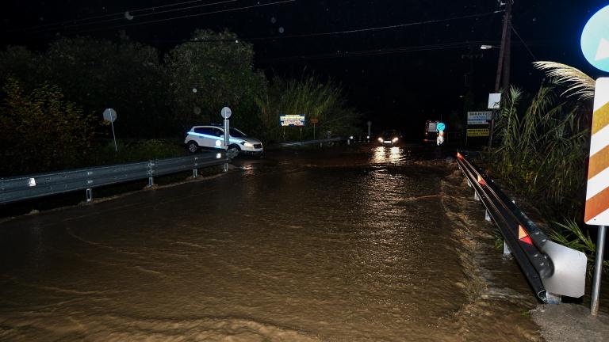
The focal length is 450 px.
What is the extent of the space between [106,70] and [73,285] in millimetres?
33932

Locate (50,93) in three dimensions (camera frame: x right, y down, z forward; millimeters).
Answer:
(-7371, -2242, 13125)

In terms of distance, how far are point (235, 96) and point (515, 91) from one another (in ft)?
86.3

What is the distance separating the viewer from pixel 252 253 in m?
5.82

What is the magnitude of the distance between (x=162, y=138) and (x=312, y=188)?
27882mm

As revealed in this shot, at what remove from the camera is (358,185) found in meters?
12.3

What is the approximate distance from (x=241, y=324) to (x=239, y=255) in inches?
78.5

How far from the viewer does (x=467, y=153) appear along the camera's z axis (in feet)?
39.9

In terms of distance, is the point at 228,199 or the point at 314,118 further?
the point at 314,118

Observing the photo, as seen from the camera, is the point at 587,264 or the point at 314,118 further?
the point at 314,118

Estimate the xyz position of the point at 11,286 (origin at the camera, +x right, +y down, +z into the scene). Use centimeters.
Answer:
(-307, 122, 475)

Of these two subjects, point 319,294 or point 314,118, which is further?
point 314,118

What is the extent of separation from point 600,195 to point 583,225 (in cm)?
366

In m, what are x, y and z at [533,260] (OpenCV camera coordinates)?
(2.06, 0.81, 4.08)

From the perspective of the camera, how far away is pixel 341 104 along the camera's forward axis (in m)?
44.4

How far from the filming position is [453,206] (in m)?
9.30

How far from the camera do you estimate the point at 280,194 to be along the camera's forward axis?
35.6ft

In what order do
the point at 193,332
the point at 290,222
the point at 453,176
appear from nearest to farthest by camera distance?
the point at 193,332 → the point at 290,222 → the point at 453,176

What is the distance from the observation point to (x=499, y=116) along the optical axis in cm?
1291

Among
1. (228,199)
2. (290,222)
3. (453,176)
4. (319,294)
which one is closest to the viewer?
(319,294)

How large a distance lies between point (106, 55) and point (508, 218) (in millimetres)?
36563

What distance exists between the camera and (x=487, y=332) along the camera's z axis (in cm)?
367

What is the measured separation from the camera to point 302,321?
3.86 metres
